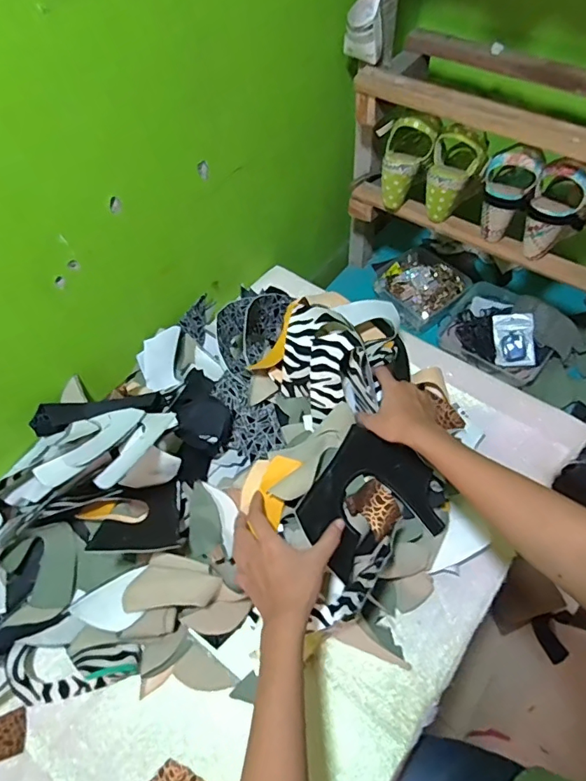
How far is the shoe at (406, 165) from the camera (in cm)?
83.8
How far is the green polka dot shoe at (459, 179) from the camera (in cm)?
81.0
